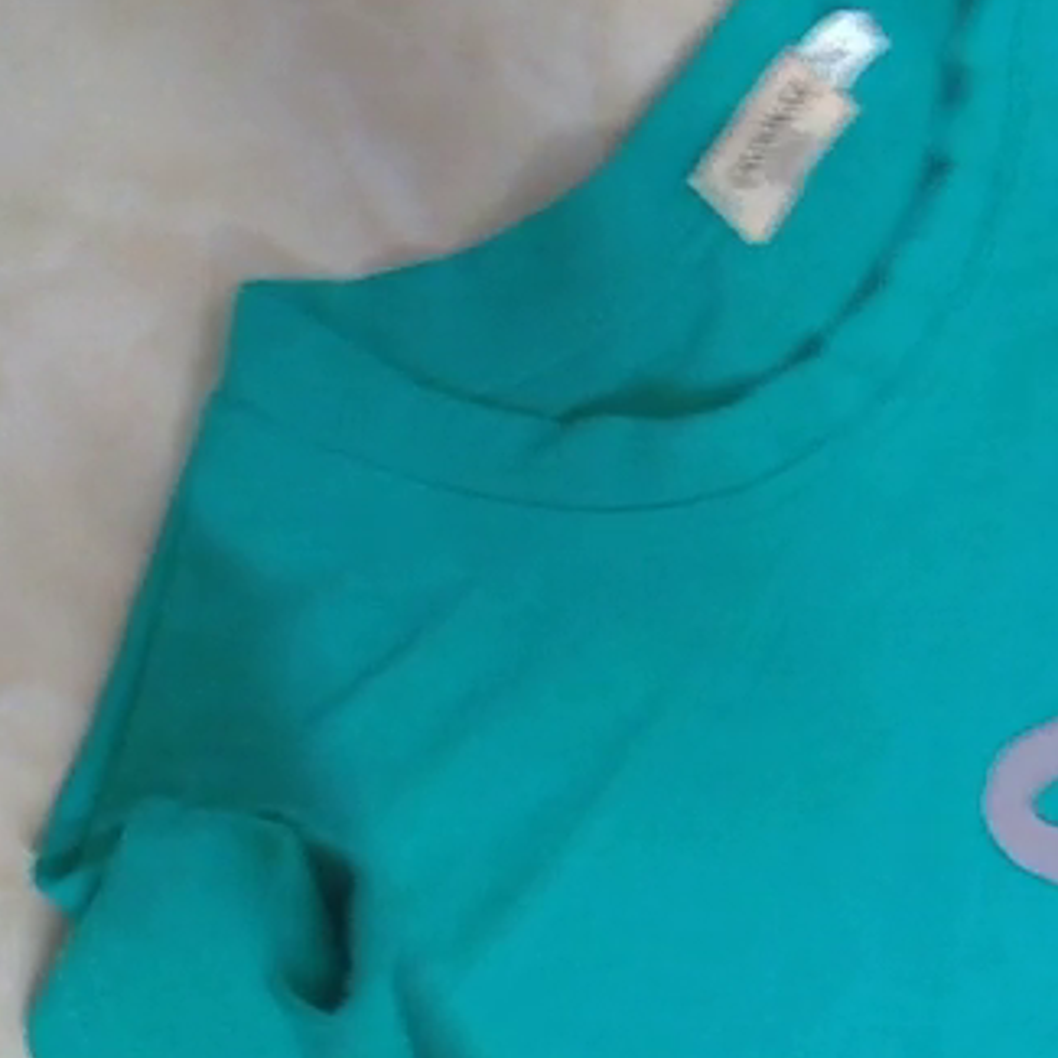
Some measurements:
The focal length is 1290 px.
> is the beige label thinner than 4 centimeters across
yep
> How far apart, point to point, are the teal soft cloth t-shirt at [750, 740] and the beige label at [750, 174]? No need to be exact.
Straight line: 10 centimeters.
